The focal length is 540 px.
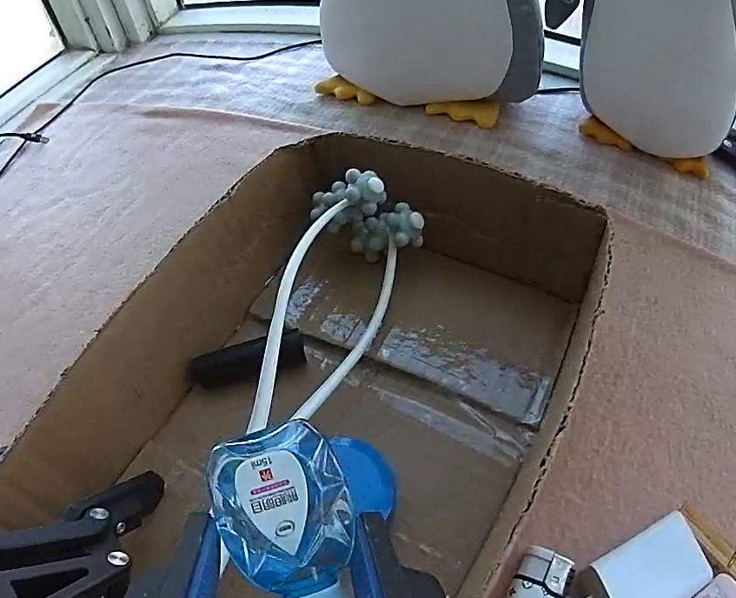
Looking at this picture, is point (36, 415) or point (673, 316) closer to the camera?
point (36, 415)

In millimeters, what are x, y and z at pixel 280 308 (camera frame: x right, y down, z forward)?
(-35, 3, 214)

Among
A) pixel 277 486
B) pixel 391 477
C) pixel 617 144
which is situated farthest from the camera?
pixel 617 144

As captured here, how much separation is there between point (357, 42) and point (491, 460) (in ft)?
1.031

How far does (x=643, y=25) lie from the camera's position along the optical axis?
0.290 metres

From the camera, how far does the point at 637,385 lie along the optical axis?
236 millimetres

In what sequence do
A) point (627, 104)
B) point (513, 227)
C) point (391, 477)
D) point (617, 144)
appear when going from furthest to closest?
1. point (617, 144)
2. point (627, 104)
3. point (513, 227)
4. point (391, 477)

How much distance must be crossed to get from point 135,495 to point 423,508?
0.115 metres

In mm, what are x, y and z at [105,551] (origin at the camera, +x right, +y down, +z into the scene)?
(-85, 82, 147)

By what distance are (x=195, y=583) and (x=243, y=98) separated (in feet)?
1.436

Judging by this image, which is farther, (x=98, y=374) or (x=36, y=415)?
(x=98, y=374)

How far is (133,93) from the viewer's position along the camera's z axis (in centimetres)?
49.2

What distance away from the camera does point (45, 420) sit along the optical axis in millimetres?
179

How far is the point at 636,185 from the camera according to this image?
0.334m

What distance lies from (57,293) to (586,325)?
0.997ft

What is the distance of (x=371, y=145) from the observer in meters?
0.264

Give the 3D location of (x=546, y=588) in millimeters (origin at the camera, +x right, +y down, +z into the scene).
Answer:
(71, 103, 172)

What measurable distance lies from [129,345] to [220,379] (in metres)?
0.047

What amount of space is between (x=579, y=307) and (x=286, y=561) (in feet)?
0.680

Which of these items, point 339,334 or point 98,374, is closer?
point 98,374

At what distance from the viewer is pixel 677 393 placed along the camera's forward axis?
23.1cm

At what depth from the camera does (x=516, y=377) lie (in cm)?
23.4

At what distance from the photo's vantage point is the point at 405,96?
0.394 m
